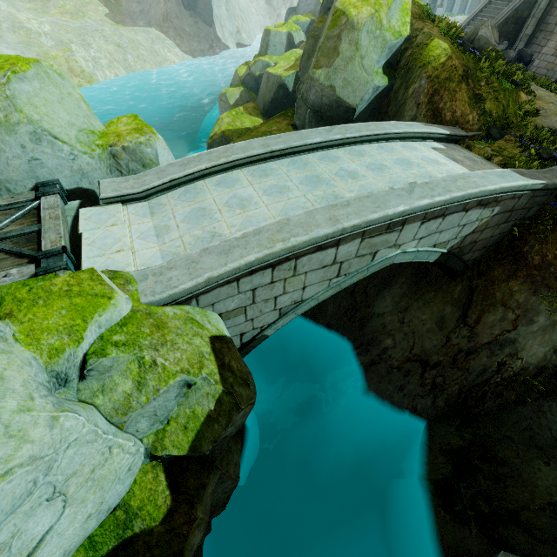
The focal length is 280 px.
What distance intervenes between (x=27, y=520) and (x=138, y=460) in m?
1.29

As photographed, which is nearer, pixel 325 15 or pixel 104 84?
pixel 325 15

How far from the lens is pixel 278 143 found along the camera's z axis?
6875mm

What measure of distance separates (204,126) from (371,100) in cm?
2962

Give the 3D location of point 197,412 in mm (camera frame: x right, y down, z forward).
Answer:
(-1213, 1992, 4152)

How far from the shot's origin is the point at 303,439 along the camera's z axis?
39.0ft

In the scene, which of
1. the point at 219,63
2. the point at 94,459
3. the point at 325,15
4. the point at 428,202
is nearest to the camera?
the point at 94,459

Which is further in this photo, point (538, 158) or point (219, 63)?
point (219, 63)

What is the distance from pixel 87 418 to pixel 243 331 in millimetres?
3420

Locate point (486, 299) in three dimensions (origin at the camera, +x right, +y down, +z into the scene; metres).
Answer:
(6.92, 0.71, 9.25)

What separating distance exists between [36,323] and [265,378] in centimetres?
1132

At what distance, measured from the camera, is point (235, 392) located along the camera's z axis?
4.29 m

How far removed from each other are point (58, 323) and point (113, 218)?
3162 mm

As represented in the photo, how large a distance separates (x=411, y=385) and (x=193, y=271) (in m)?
9.94

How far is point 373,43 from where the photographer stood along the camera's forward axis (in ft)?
32.1

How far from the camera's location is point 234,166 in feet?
21.9

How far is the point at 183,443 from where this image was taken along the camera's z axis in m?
4.12

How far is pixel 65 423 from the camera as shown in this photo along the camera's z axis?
285cm

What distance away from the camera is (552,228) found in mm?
8328

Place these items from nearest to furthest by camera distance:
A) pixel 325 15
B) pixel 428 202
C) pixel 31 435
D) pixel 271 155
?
pixel 31 435
pixel 428 202
pixel 271 155
pixel 325 15

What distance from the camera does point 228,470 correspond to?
4.91 m

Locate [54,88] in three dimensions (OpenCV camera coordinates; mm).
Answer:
(-4963, -4212, 6168)

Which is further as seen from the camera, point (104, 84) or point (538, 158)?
point (104, 84)
